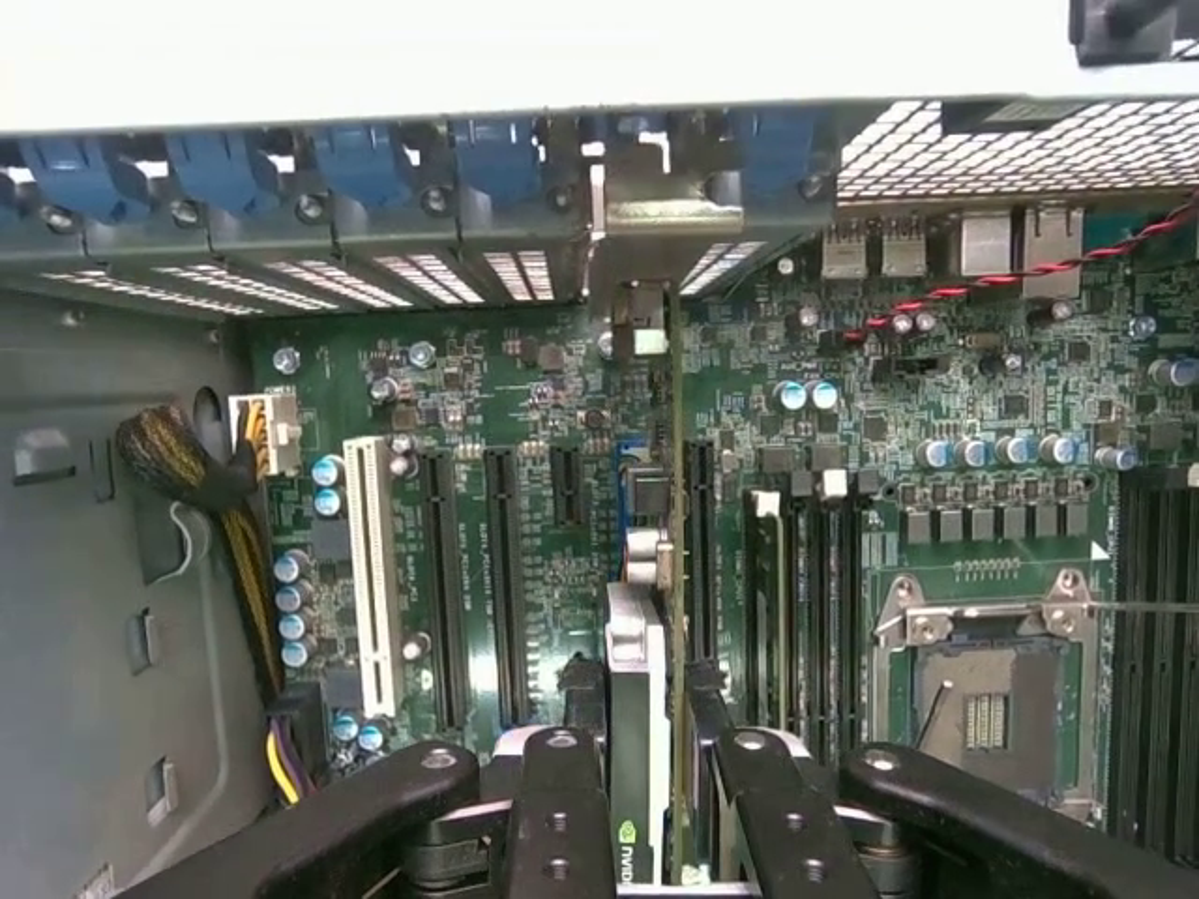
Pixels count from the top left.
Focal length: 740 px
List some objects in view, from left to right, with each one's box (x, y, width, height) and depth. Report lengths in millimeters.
- blue plastic latch: [21, 137, 129, 88]; 107 mm
- black cable bundle: [116, 403, 167, 303]; 164 mm
- blue plastic latch: [167, 131, 114, 84]; 108 mm
- green motherboard: [249, 230, 950, 590]; 242 mm
- silver blue capacitor: [272, 549, 39, 35]; 230 mm
- silver blue capacitor: [311, 455, 34, 32]; 227 mm
- blue plastic latch: [313, 125, 101, 83]; 108 mm
- silver blue capacitor: [313, 487, 32, 32]; 228 mm
- white PCI slot: [343, 436, 60, 281]; 222 mm
- silver blue capacitor: [358, 723, 28, 30]; 236 mm
- black memory slot: [420, 451, 50, 278]; 239 mm
- blue plastic latch: [455, 120, 86, 88]; 109 mm
- black memory slot: [483, 448, 49, 281]; 226 mm
- black memory slot: [684, 440, 34, 219]; 230 mm
- blue plastic latch: [733, 109, 88, 91]; 109 mm
- silver blue capacitor: [914, 440, 40, 30]; 232 mm
- silver blue capacitor: [995, 436, 41, 30]; 232 mm
- silver blue capacitor: [1038, 435, 39, 31]; 232 mm
- silver blue capacitor: [1094, 446, 45, 26]; 237 mm
- silver blue capacitor: [1148, 358, 51, 30]; 232 mm

